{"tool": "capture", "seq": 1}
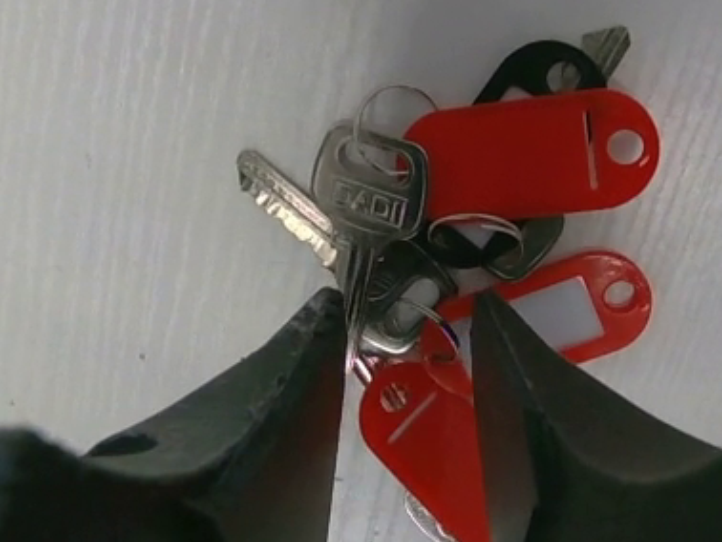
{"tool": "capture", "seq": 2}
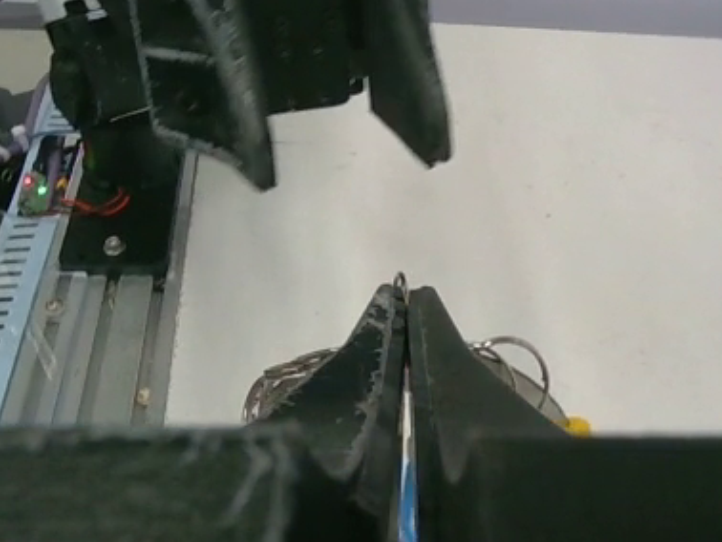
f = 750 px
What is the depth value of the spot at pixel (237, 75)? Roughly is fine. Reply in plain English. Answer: Estimated at 6 inches.
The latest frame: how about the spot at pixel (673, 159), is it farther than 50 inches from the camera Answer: no
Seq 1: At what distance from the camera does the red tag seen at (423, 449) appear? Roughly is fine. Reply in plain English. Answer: About 6 inches from the camera.
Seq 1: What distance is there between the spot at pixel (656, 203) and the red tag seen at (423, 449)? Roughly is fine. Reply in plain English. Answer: Estimated: 3 inches.
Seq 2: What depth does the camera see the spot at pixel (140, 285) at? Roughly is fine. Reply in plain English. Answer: 20 inches or so.
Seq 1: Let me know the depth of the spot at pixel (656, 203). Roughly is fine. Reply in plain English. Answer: Roughly 6 inches.
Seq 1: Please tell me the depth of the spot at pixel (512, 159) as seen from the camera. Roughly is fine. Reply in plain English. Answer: I'd say 5 inches.
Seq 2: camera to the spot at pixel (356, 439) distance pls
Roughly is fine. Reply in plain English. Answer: The camera is 3 inches from the spot at pixel (356, 439).
